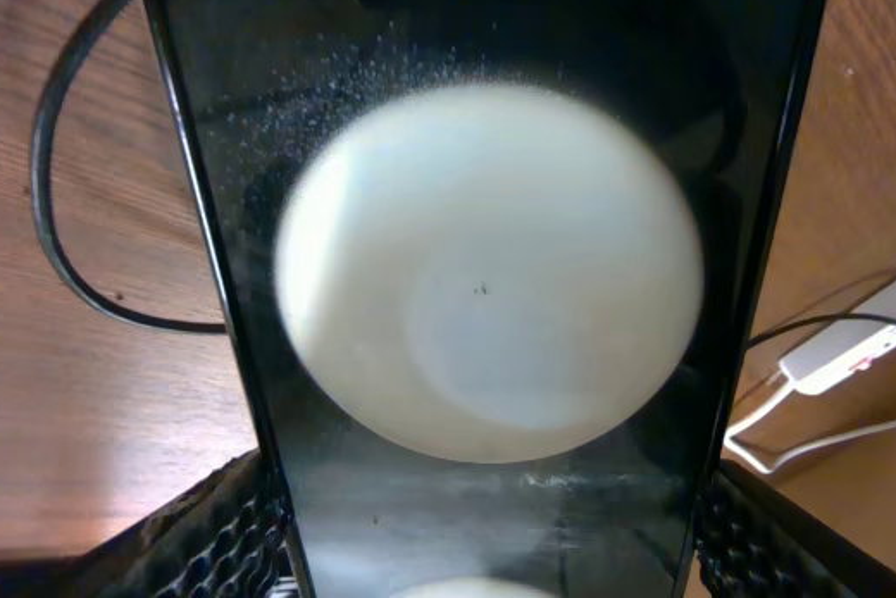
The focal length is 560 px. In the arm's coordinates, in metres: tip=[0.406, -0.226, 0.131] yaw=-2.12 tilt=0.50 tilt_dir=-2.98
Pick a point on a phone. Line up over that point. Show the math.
Phone: pixel (286, 52)
Spot straight below the gripper: (495, 486)
Gap right in the image: about -0.015 m
Gap up in the image: about 0.066 m
Image right, in the arm's axes = (cos(yaw), sin(yaw)) = (cos(-2.12), sin(-2.12)) = (-0.522, -0.853)
Image up, in the arm's axes = (-sin(yaw), cos(yaw)) = (0.853, -0.522)
Move = gap right * image right + gap up * image up = -0.015 * (-0.522, -0.853) + 0.066 * (0.853, -0.522) = (0.064, -0.022) m
Goal = tip + move = (0.406, -0.226) + (0.064, -0.022) = (0.470, -0.248) m
Distance to move = sqrt(0.064^2 + (-0.022)^2) = 0.068 m
Lined up to begin with (within 0.02 m)? 0.068 >= 0.02, so no
